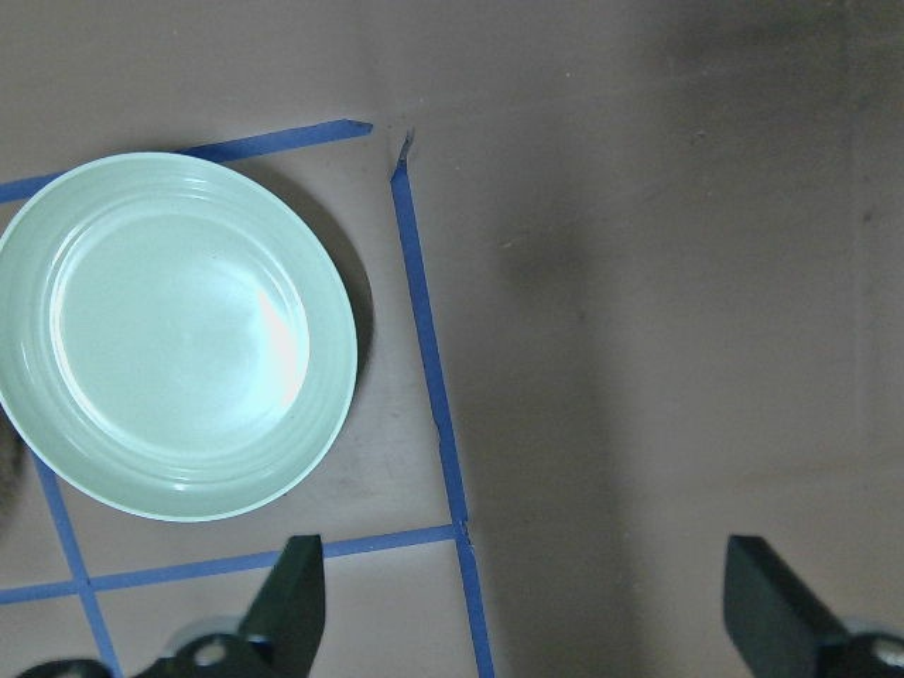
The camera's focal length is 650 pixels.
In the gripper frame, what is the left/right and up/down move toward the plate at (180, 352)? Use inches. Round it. It's 7 inches left and 1 inch up in the gripper's frame.
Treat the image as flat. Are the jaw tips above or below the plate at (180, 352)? In the image, the jaw tips are below the plate at (180, 352).
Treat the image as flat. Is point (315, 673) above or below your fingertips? Point (315, 673) appears below the fingertips in the image.
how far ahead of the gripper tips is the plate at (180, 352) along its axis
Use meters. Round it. Around 0.21 meters forward.
